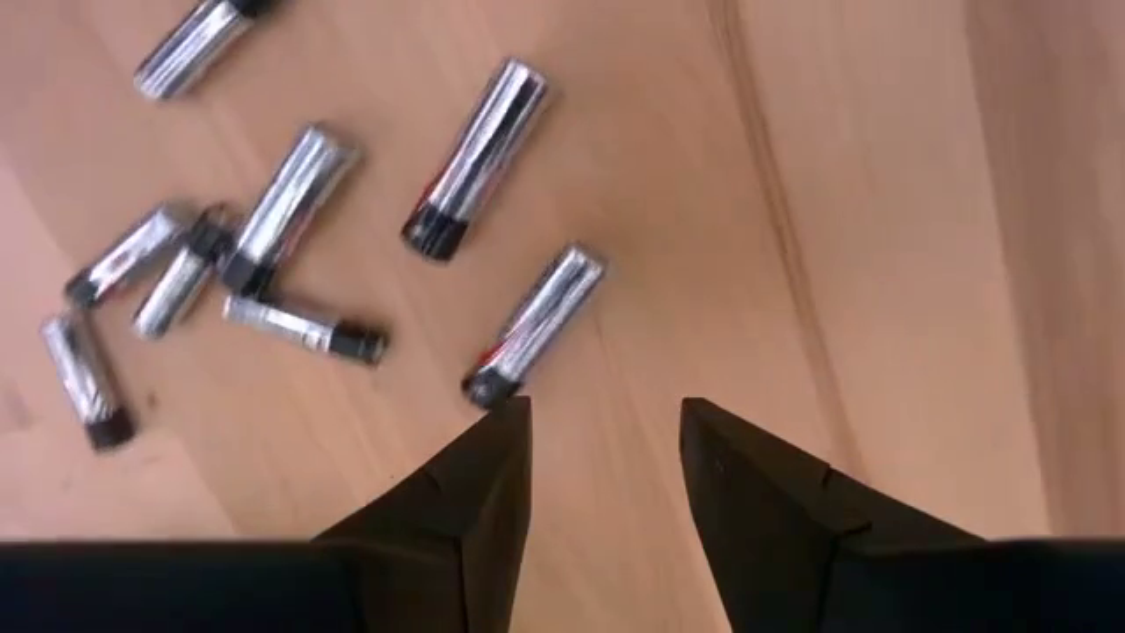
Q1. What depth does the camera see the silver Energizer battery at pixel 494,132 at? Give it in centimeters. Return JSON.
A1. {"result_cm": 12.8}

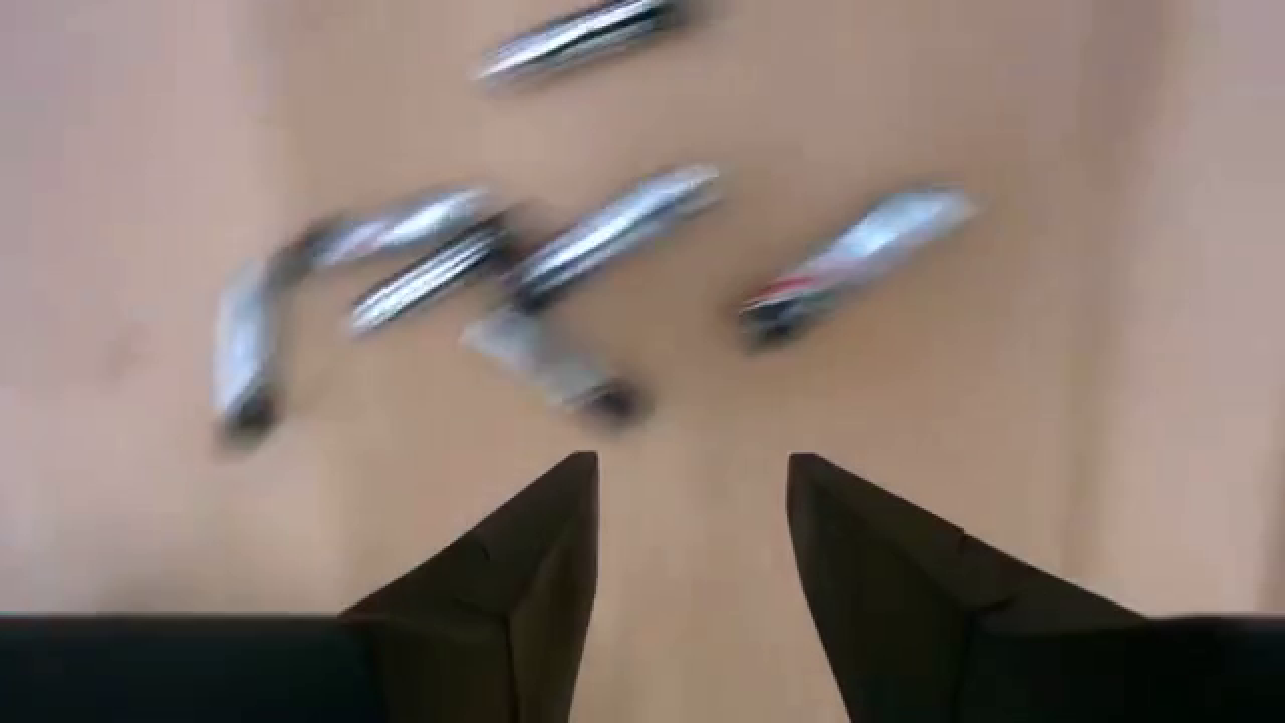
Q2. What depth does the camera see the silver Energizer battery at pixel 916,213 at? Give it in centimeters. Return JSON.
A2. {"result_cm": 14.2}

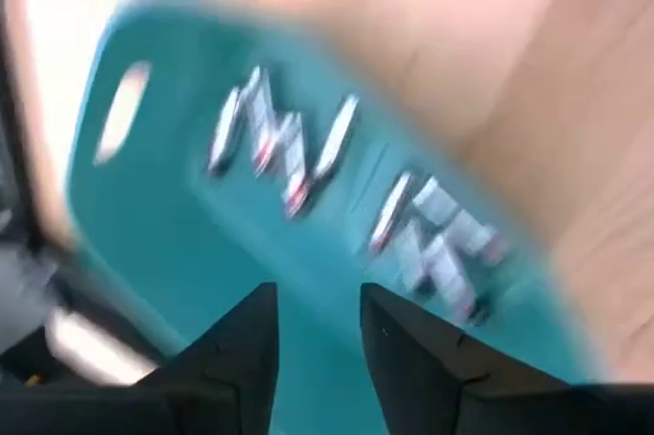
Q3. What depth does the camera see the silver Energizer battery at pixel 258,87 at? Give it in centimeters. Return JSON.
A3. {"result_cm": 19.9}

